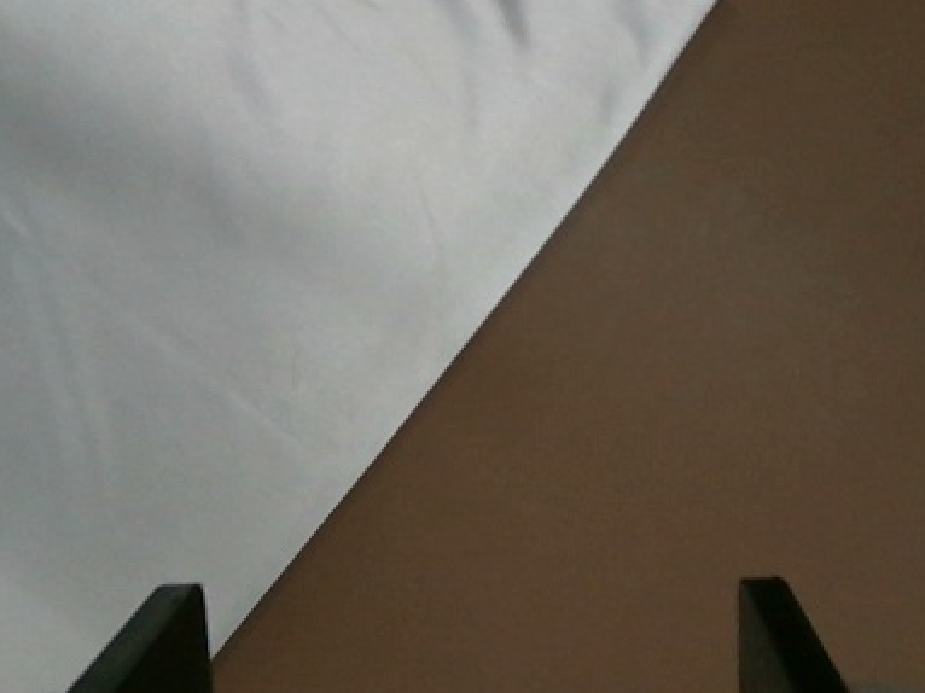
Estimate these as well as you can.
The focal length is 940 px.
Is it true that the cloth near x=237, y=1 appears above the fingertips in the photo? Yes.
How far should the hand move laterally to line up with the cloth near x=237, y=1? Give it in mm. Left by 145 millimetres.
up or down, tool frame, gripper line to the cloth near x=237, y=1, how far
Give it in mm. Up by 156 millimetres.
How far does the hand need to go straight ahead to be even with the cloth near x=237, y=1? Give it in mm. 353 millimetres.
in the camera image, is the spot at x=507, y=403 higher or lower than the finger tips Higher.
